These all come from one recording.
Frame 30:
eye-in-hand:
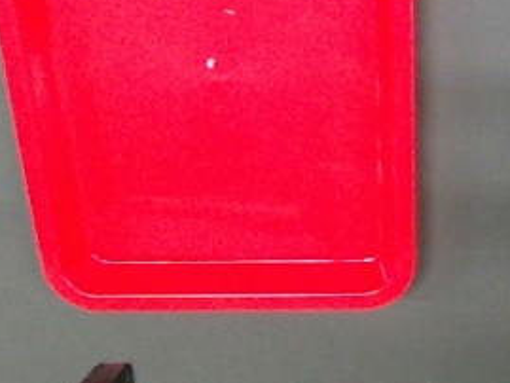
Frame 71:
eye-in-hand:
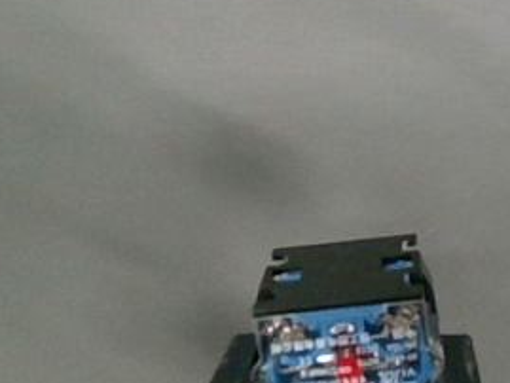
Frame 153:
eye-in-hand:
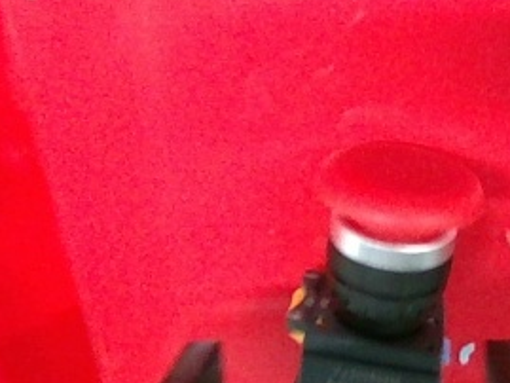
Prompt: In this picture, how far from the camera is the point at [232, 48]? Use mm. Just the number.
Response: 181

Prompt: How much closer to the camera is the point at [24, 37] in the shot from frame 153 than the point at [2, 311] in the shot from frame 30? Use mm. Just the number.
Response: 427

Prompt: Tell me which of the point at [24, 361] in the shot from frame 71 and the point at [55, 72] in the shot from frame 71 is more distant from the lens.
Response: point at [24, 361] in the shot from frame 71

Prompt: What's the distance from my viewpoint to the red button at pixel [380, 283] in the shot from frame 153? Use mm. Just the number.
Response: 162

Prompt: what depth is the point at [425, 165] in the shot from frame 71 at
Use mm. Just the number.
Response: 206

